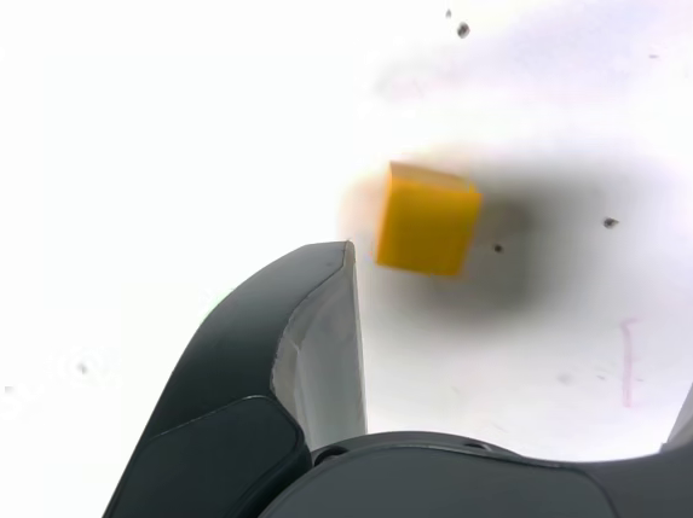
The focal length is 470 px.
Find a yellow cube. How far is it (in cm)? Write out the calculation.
Pixel: (427, 220)
Edges: (381, 212), (475, 230)
Size in the image = sqrt((475 - 381)**2 + (230 - 212)**2) = 96 px
Physical size ~ 4.2 cm
Distance = focal length * physical size / size in the image = 470 * 4.2 / 96 = 20.6 cm
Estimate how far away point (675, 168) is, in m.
0.23
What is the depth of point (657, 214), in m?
0.24
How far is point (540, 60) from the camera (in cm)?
21.3
